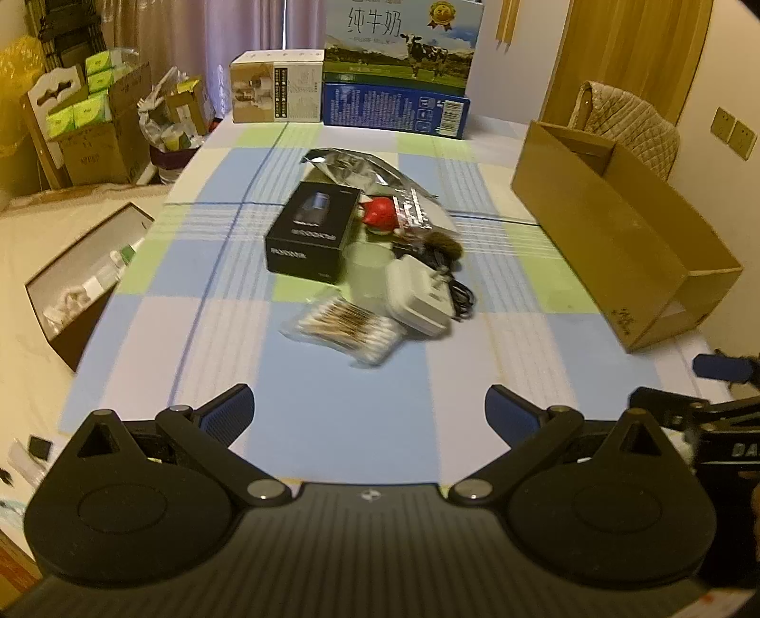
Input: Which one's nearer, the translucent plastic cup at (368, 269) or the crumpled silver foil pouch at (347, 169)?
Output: the translucent plastic cup
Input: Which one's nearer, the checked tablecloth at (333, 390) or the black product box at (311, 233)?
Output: the checked tablecloth
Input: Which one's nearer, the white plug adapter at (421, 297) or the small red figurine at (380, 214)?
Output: the white plug adapter
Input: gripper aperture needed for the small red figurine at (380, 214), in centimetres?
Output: 3.8 centimetres
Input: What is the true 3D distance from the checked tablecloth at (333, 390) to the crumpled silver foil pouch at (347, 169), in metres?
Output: 0.310 metres
